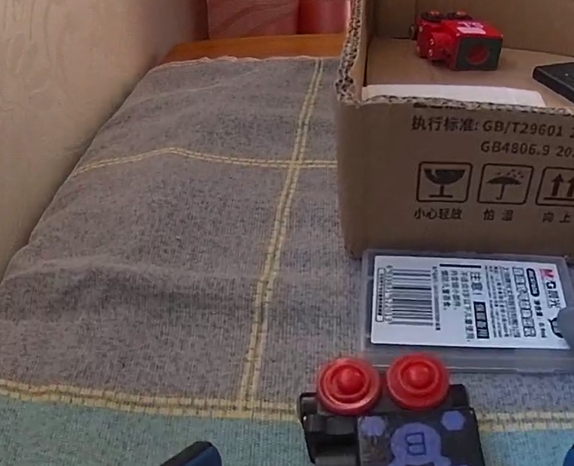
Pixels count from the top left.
Guess how far pixel x=493, y=380 is from the lens.
17.9 cm

How far from pixel x=493, y=380 is pixel x=274, y=351?
8.2 cm

is the camera less than 30 cm away from pixel x=15, y=416
True or false?
true

Depth of pixel x=326, y=338 from the viewer?
20.2 cm

Determine whether pixel x=174, y=438 is located at a distance greater than 29 cm from the camera. True or false?
false

Depth reading at pixel x=274, y=351?
20.0 cm

